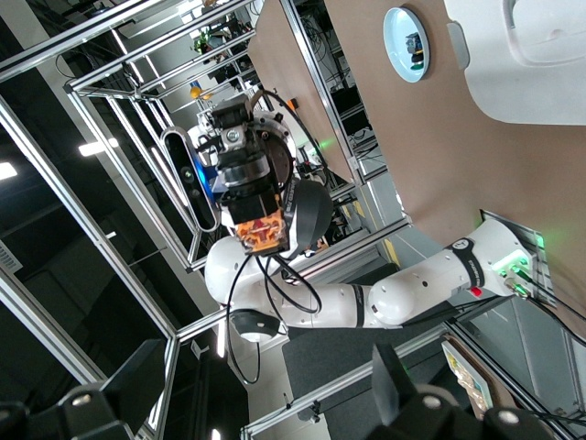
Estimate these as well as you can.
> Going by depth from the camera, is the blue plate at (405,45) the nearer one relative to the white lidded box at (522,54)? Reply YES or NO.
NO.
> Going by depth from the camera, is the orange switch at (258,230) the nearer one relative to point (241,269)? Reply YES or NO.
YES.
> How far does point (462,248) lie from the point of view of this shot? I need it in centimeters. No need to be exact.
87
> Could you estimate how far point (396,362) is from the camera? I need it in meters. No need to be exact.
0.13
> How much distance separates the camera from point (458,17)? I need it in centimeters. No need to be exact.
47
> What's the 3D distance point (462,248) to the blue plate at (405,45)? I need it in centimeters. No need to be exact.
53
